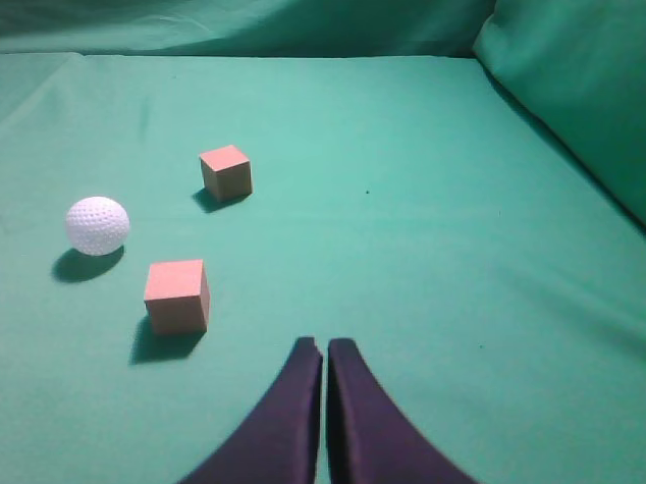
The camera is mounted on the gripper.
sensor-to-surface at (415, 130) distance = 504 millimetres
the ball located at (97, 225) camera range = 327 millimetres
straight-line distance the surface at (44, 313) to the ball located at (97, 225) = 62 millimetres
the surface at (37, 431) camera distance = 253 millimetres
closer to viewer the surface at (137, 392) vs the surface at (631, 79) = the surface at (137, 392)
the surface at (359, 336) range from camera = 297 millimetres
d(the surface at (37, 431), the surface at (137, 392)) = 48 millimetres
